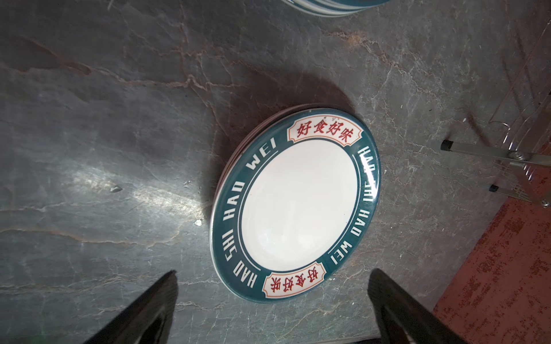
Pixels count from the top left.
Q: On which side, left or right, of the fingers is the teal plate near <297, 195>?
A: Right, that's it.
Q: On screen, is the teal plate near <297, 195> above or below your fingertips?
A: In the photo, the teal plate near <297, 195> is above the fingertips.
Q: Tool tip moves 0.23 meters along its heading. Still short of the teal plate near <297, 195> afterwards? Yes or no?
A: no
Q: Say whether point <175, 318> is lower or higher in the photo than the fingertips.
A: Point <175, 318> is lower in the photo.
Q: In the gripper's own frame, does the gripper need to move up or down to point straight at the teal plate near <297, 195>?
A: Shift down.
